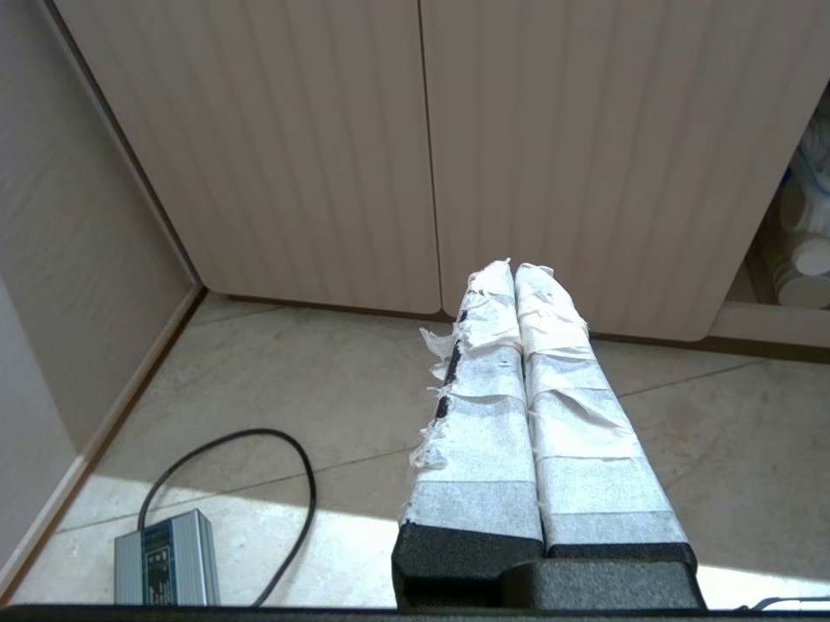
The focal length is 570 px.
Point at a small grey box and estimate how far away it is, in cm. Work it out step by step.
Pixel: (167, 551)
Endpoints: (115, 557), (213, 557)
Size in the image = 213 − 115 = 98 px
Physical size ≈ 12.1 cm
Distance from the camera = focal length × physical size ÷ size in the image = 570 × 12.1 ÷ 98 = 70.4 cm
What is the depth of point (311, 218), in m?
0.843
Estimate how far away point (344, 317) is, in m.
1.034
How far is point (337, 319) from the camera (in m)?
1.032
